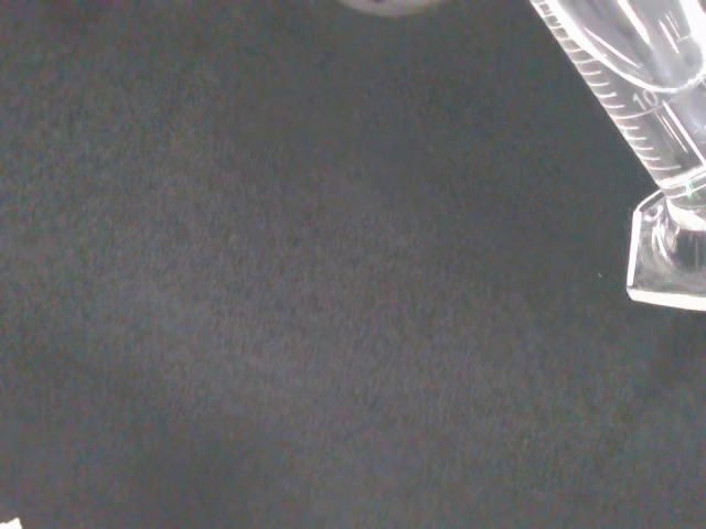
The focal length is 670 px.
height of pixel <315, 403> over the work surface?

Its height is 0.0 in.

